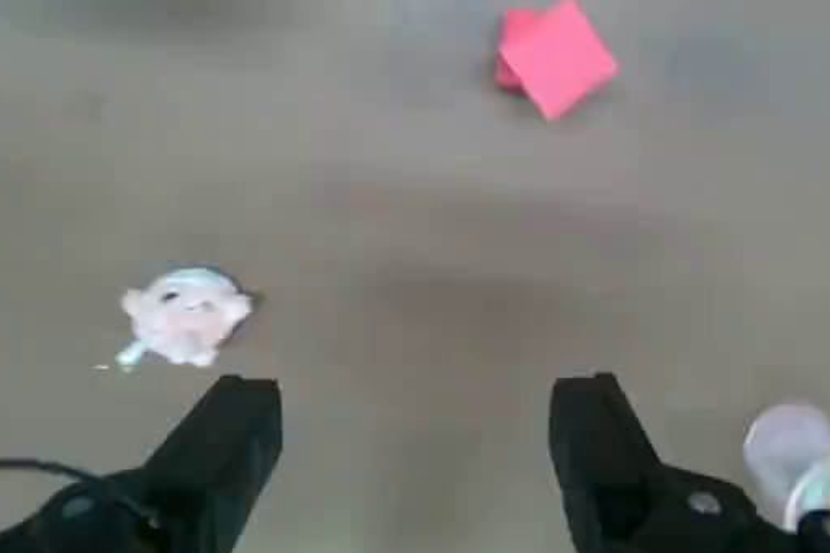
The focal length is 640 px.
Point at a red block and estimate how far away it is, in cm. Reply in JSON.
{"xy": [559, 59], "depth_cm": 44.0}
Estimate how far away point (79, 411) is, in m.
0.625
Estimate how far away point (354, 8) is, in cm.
55.2
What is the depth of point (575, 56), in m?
0.439
